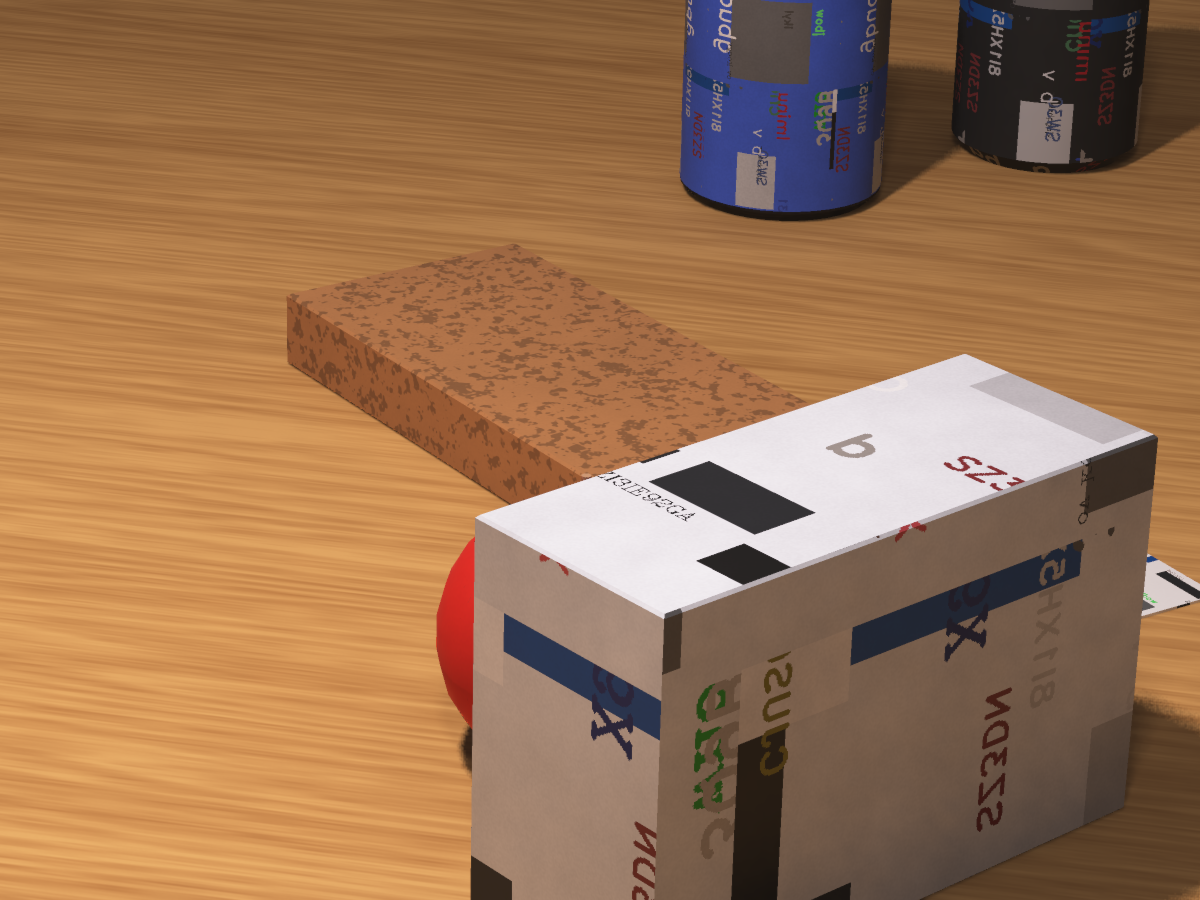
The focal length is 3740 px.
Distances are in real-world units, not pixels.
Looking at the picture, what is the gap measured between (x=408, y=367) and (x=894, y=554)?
0.32 m

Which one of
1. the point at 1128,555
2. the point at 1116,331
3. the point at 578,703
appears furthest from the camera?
the point at 1116,331

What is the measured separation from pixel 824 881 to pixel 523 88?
643 mm

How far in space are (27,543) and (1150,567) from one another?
32.7cm

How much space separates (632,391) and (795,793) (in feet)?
0.95

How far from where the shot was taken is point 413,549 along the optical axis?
3.578ft

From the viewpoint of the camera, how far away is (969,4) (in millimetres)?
1392

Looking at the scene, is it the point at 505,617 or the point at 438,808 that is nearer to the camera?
the point at 505,617

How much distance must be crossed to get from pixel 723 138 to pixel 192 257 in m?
0.20

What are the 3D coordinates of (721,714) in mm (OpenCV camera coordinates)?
(27, 60, 843)

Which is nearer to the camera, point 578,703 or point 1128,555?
point 578,703

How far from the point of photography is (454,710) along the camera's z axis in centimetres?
100.0

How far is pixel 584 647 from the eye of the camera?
84.5 centimetres

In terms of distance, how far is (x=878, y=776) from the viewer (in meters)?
0.89

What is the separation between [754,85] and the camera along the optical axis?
1.32 m

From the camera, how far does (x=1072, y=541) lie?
90.8cm

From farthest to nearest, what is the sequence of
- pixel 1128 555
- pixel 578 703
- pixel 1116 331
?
1. pixel 1116 331
2. pixel 1128 555
3. pixel 578 703

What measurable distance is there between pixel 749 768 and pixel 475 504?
27.9cm

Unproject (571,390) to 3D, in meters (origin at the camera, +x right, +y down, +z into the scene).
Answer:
(-0.009, -0.018, 1.139)

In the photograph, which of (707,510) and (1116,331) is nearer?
(707,510)

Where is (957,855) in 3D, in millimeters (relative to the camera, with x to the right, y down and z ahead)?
(88, 100, 919)

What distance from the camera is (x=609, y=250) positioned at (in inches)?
51.82

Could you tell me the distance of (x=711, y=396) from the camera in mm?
1137
